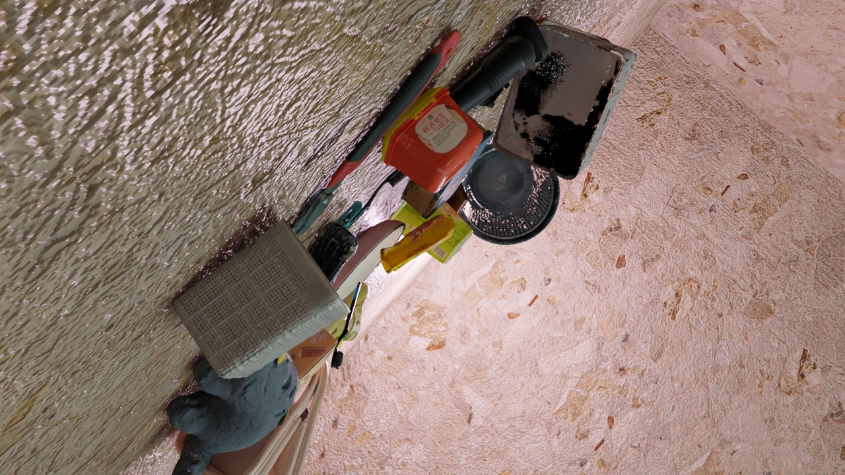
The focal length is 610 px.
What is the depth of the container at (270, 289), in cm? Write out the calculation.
Edge pixels: (198, 347), (317, 264)
Actual span ≈ 12.5 cm
Span in the image = √((317 - 198)² + (347 - 264)²) = 145 px
Distance from the camera = focal length × actual span / span in the image = 610 × 12.5 / 145 = 52.6 cm
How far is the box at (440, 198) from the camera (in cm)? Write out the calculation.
Edge pixels: (408, 204), (492, 133)
Actual span ≈ 16.5 cm
Span in the image = √((492 - 408)² + (204 - 133)²) = 110 px
Distance from the camera = focal length × actual span / span in the image = 610 × 16.5 / 110 = 91.5 cm
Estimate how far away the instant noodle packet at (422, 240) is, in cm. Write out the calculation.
Edge pixels: (380, 263), (452, 219)
Actual span ≈ 13.0 cm
Span in the image = √((452 - 380)² + (263 - 219)²) = 84 px
Distance from the camera = focal length × actual span / span in the image = 610 × 13.0 / 84 = 94.4 cm
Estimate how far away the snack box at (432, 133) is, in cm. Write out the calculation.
Edge pixels: (449, 91), (382, 160)
Actual span ≈ 10.3 cm
Span in the image = √((449 - 382)² + (160 - 91)²) = 96 px
Distance from the camera = focal length × actual span / span in the image = 610 × 10.3 / 96 = 65.4 cm
